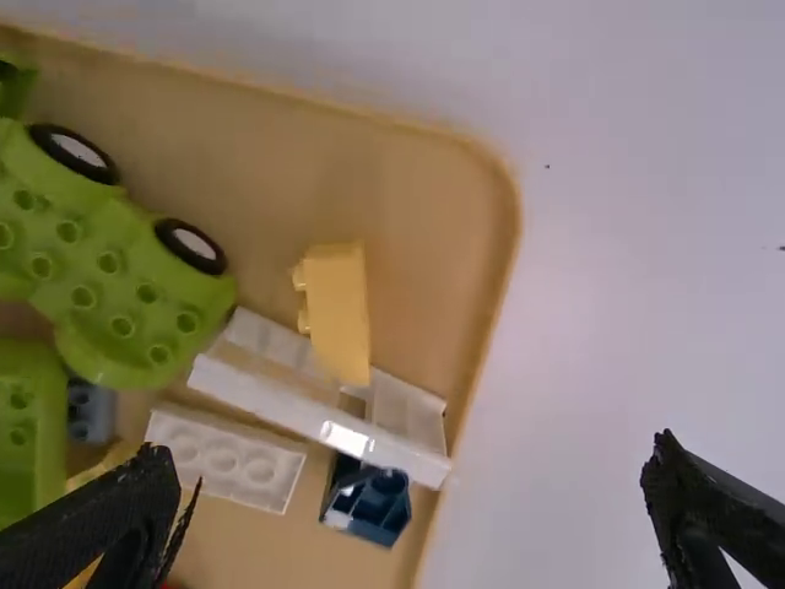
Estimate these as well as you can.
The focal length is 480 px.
Identify whether the white brick at pixel 226,458 is left or right of the gripper in the image. Left, as far as I can tell.
Identify whether the dark blue block at pixel 368,502 is left or right of the gripper in the image. I'd say left.
left or right of the jaws: the yellow block at pixel 335,309 I'd say left.
How far vertically does the dark blue block at pixel 368,502 sit from the gripper's forward line, in the gripper's own frame? Estimate: 82 millimetres down.
What forward distance along the gripper's axis separates the fingertips from the yellow block at pixel 335,309? Estimated 83 millimetres.
